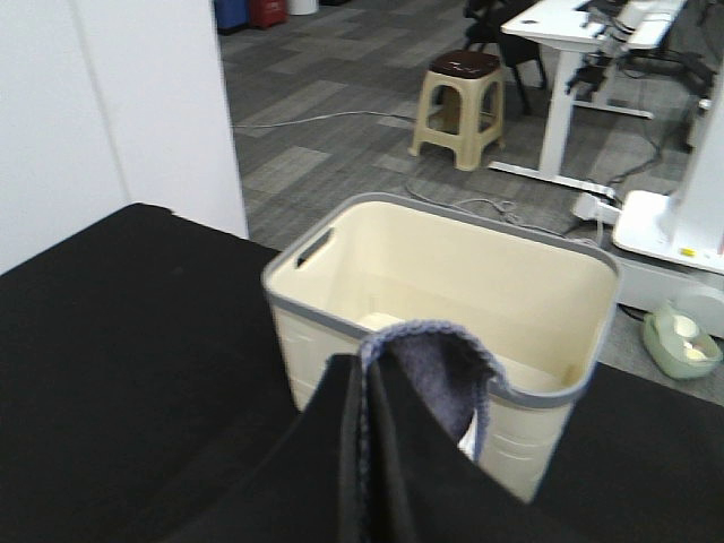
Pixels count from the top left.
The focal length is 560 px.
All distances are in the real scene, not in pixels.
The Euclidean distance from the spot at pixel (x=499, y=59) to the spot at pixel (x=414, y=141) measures fifty-five centimetres.
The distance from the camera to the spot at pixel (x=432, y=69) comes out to two hundred sixty-four centimetres.
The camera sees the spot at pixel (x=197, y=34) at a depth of one hundred twenty-three centimetres.
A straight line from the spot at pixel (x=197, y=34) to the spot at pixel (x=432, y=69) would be one hundred sixty-two centimetres long.
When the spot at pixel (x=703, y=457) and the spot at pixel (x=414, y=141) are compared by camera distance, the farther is the spot at pixel (x=414, y=141).
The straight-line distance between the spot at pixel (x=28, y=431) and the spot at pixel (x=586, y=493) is sixty-seven centimetres.
